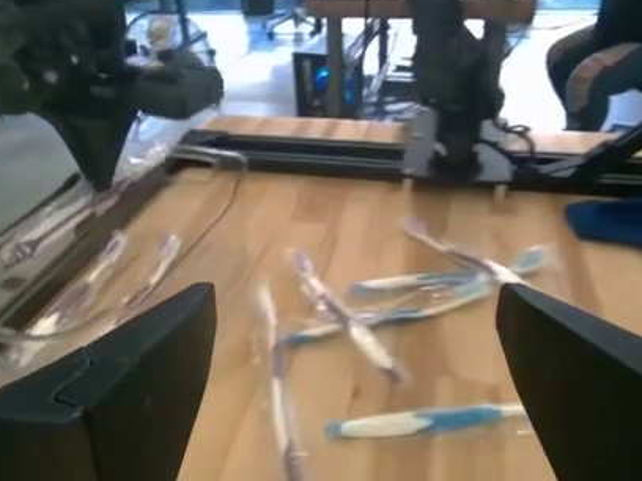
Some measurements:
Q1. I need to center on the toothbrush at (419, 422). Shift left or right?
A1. right

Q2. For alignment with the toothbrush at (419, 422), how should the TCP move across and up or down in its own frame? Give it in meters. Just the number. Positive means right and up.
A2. (0.057, -0.193)

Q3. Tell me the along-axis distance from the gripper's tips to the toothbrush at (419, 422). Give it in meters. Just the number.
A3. 0.179

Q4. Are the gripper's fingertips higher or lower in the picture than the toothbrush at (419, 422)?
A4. higher

